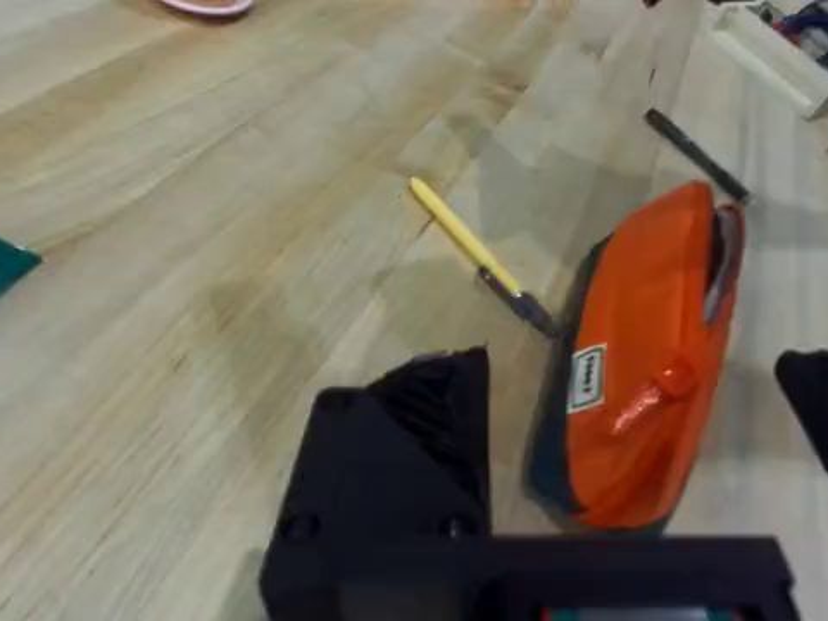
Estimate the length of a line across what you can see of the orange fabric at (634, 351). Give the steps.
Real size ~ 7.3 cm
Opposite edges: (578, 339), (718, 370)
Size in pixels = sqrt((718 - 578)**2 + (370 - 339)**2) = 143 px
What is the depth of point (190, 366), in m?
0.29
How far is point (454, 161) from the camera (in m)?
0.47
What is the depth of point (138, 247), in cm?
32.4
